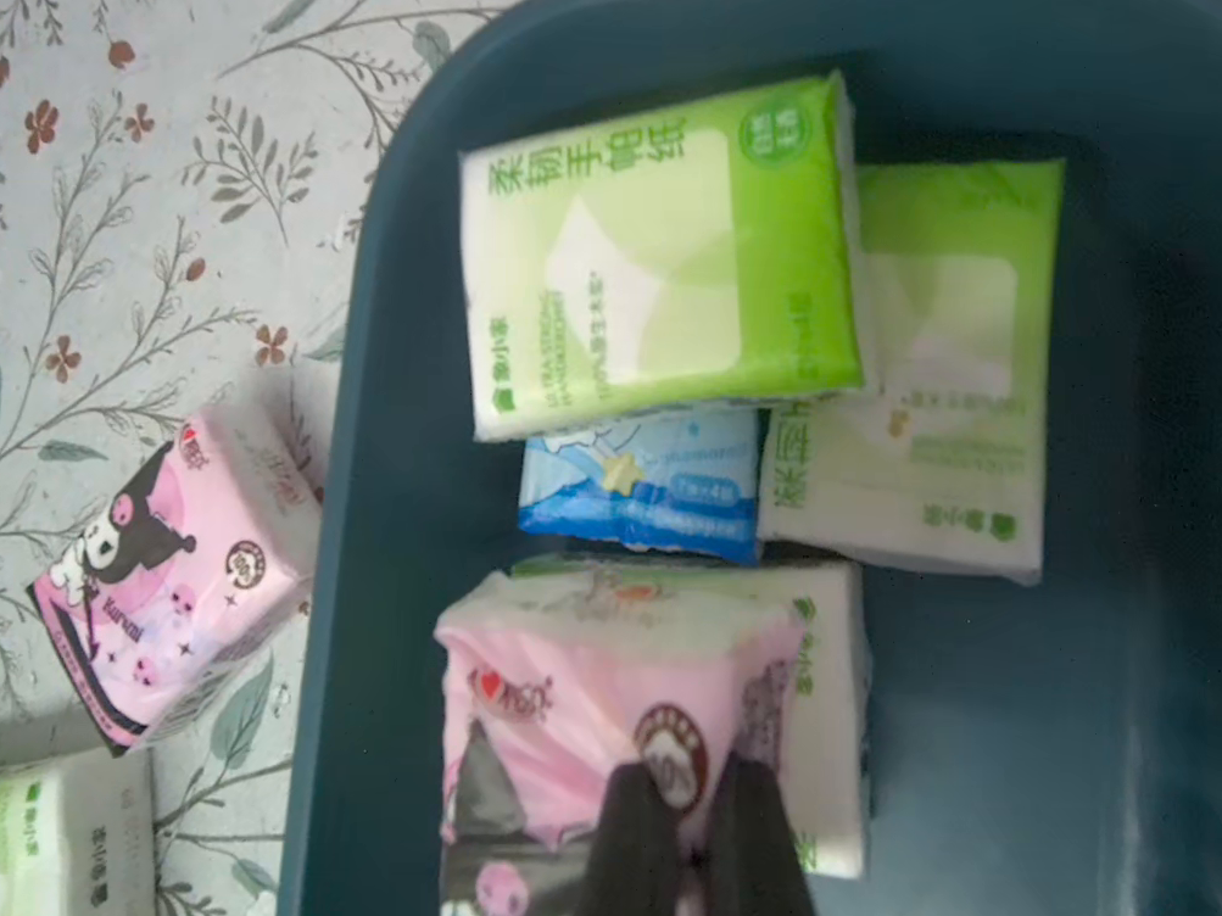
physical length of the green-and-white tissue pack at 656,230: 7.1 centimeters.
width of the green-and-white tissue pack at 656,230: 4.9 centimeters.
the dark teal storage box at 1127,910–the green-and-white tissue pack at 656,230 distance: 15.3 centimeters.
